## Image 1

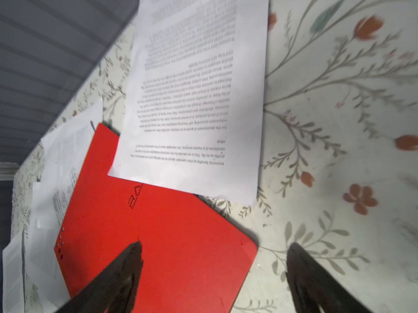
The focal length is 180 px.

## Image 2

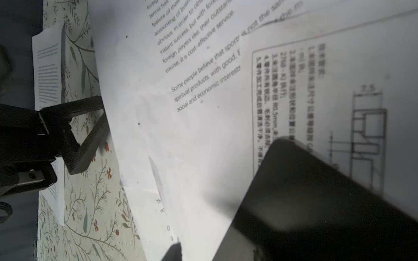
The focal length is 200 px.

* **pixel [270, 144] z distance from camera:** 3.6 inches.
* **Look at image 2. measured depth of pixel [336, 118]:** 2.9 inches.
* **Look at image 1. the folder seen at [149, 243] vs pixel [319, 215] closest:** Pixel [319, 215].
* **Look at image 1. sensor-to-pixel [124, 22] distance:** 12.9 inches.
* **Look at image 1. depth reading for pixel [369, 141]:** 4.2 inches.
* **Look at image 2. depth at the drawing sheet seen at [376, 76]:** 2.6 inches.
